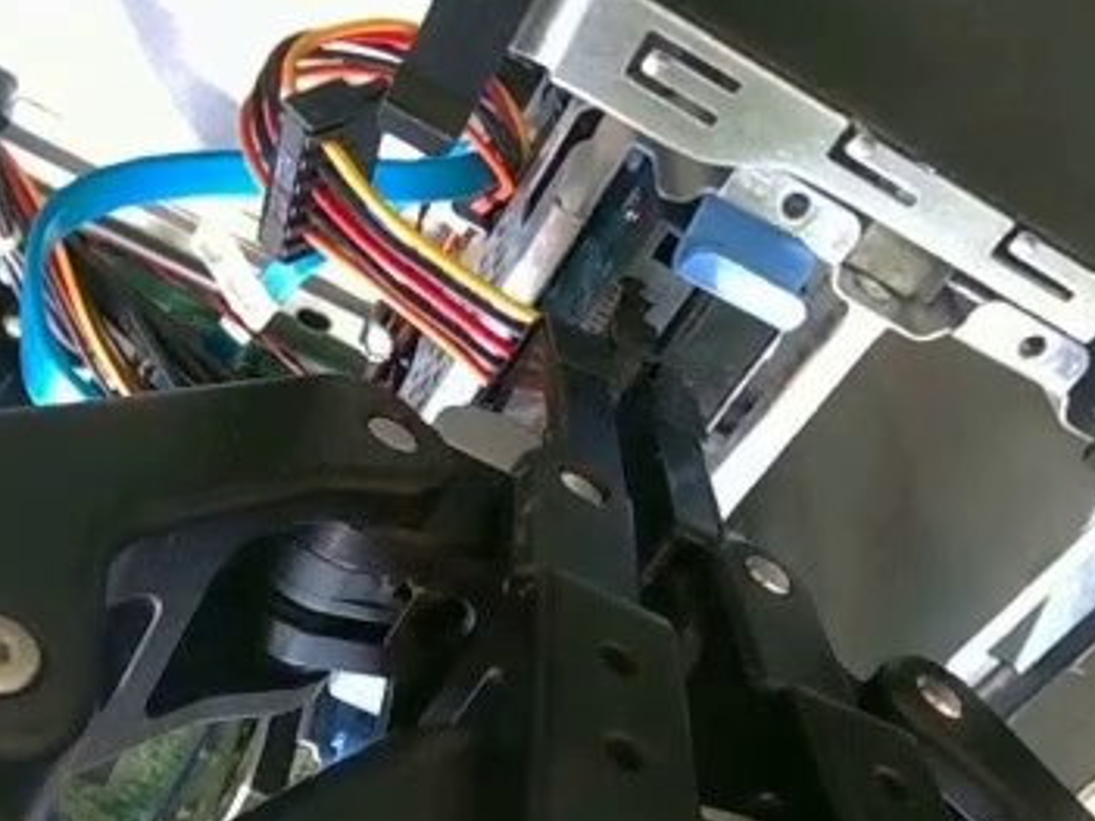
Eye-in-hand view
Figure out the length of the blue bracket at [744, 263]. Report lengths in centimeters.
1.7
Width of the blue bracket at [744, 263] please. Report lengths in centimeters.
1.0
